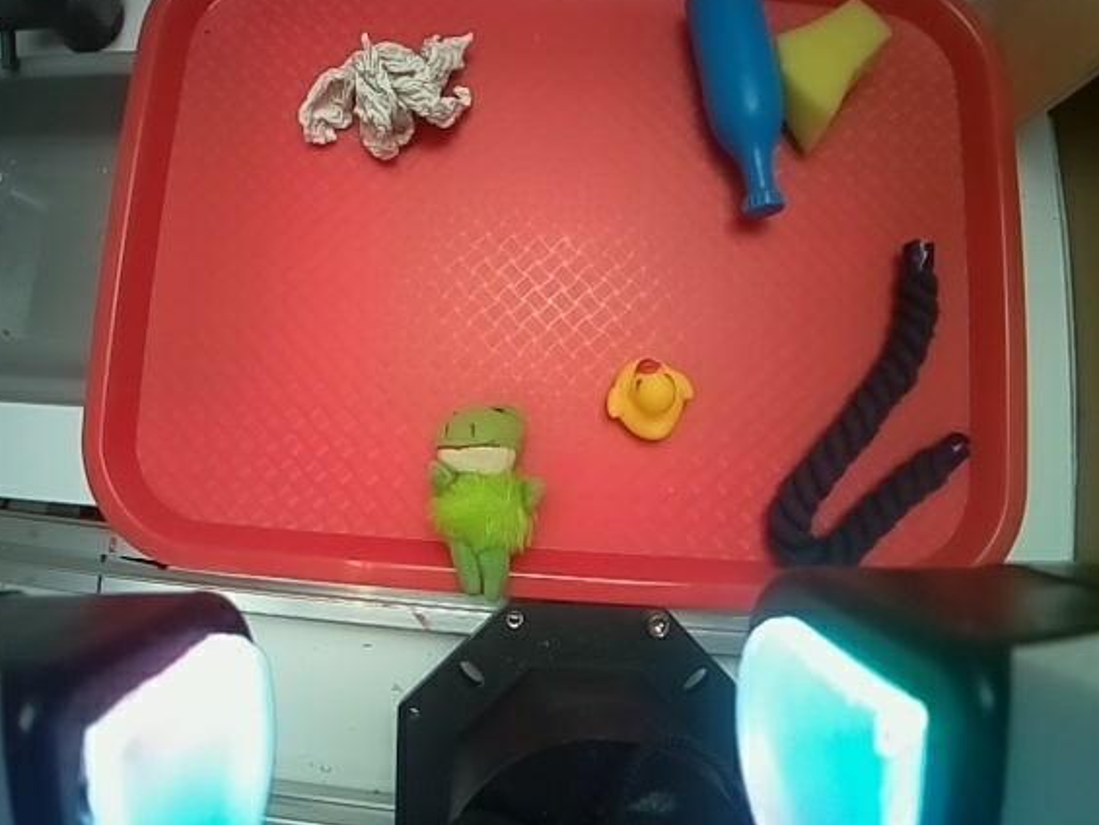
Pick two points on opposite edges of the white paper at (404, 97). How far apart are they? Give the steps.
Physical span ≈ 7.6 cm
Endpoints: (306, 97), (471, 97)
Span in pixels = 471 − 306 = 165 px
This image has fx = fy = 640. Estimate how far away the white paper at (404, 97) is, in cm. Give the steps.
Depth = focal length × physical span ÷ span in pixels = 640 × 7.6 ÷ 165 = 29.5 cm
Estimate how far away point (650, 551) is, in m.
0.279
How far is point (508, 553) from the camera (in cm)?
25.8
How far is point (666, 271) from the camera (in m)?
0.290
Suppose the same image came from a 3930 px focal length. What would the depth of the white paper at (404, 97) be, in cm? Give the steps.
Depth = focal length × physical span ÷ span in pixels = 3930 × 7.6 ÷ 165 = 181.0 cm
